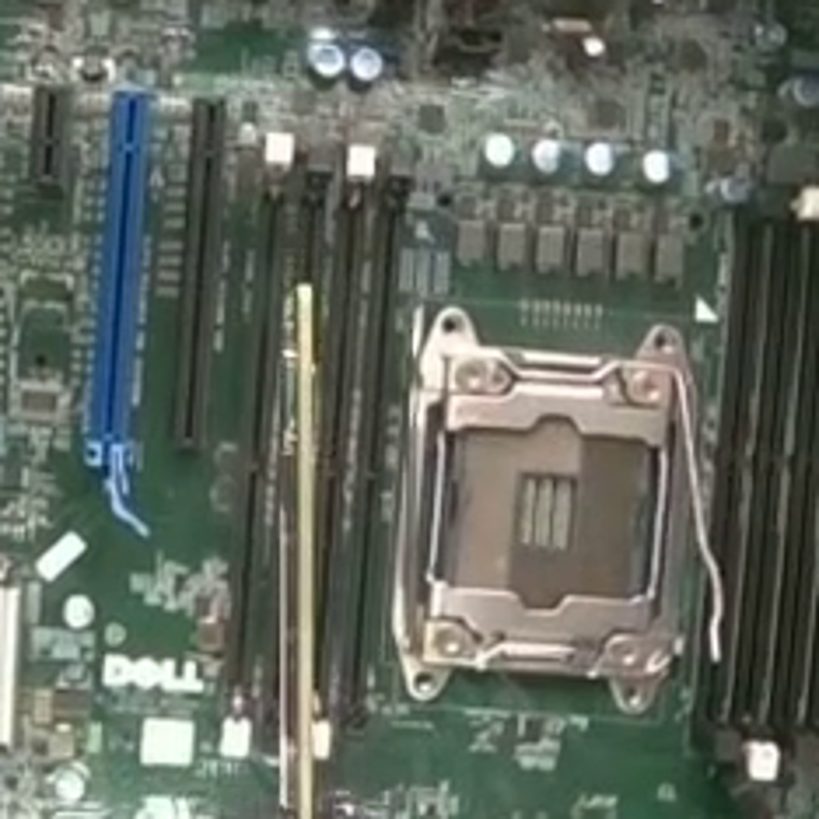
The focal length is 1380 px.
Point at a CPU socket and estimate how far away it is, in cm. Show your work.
Position in the image: (547, 495)
Opposite edges: (537, 674), (557, 356)
Apparent size = √((557 - 537)² + (674 - 356)²) = 319 px
Real size ≈ 8.4 cm
Depth = focal length × real size / apparent size = 1380 × 8.4 / 319 = 36.3 cm
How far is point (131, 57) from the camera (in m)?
0.362
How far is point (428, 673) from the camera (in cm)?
36.8
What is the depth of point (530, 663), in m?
0.362
